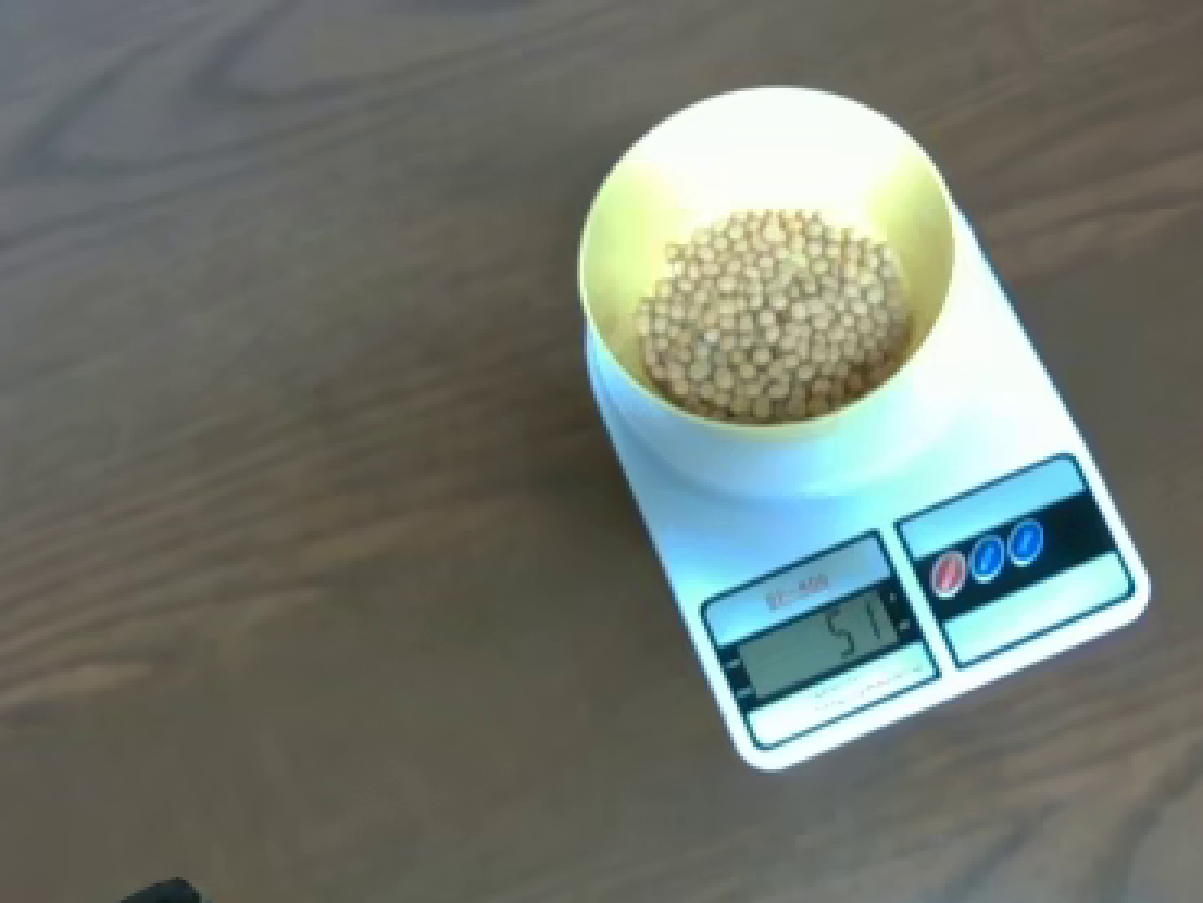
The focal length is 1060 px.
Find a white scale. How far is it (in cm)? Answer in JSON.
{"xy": [894, 591], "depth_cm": 36.3}
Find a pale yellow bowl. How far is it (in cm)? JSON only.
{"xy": [764, 148], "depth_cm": 35.7}
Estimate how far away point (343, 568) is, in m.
0.403
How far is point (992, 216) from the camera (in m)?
0.418
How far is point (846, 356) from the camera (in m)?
0.355
